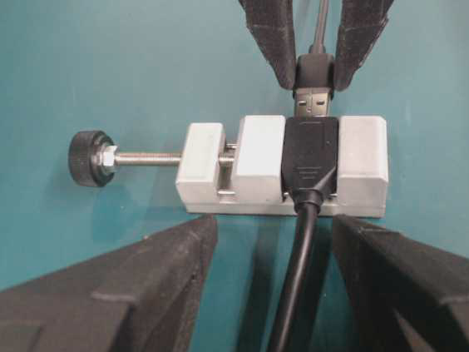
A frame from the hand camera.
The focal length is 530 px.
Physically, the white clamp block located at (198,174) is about 27 mm in length.
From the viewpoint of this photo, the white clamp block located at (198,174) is 161 mm away.
